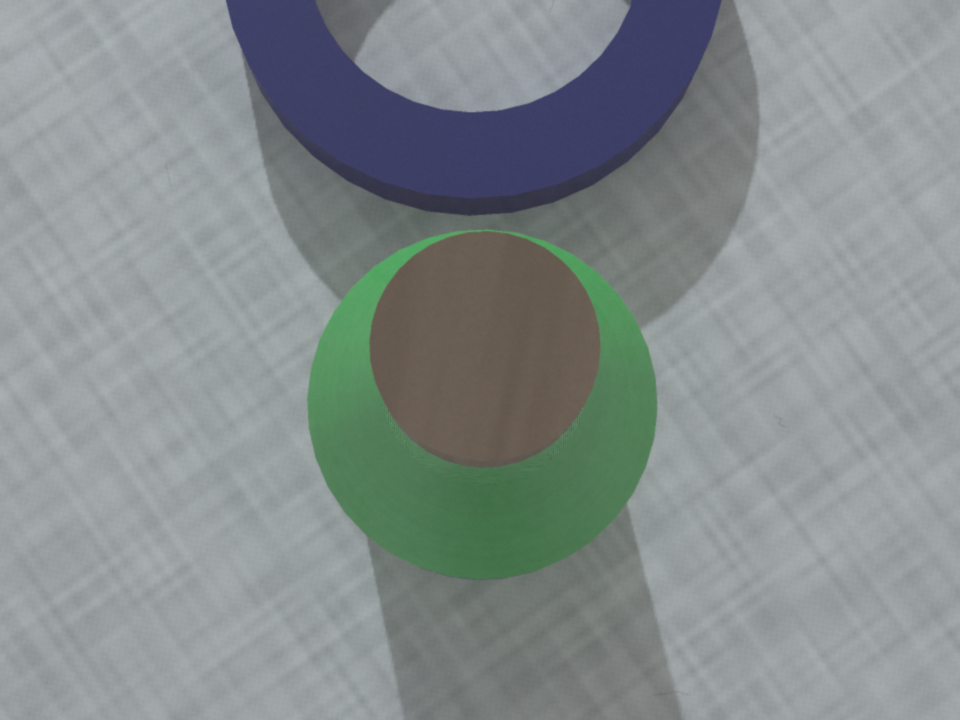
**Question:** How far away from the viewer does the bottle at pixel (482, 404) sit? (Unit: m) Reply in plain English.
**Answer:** Maybe 0.288 m.

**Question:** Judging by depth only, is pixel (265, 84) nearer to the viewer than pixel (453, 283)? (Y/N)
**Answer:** N

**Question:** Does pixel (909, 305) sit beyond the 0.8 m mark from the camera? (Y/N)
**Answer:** N

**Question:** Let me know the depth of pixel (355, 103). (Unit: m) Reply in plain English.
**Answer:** The camera is 0.502 m from pixel (355, 103).

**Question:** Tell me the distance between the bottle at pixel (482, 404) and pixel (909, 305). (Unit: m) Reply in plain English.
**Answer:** About 0.256 m.

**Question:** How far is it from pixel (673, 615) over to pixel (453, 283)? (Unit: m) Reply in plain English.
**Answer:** About 0.241 m, straight-line.

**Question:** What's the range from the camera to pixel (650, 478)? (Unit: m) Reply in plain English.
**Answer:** Maybe 0.518 m.

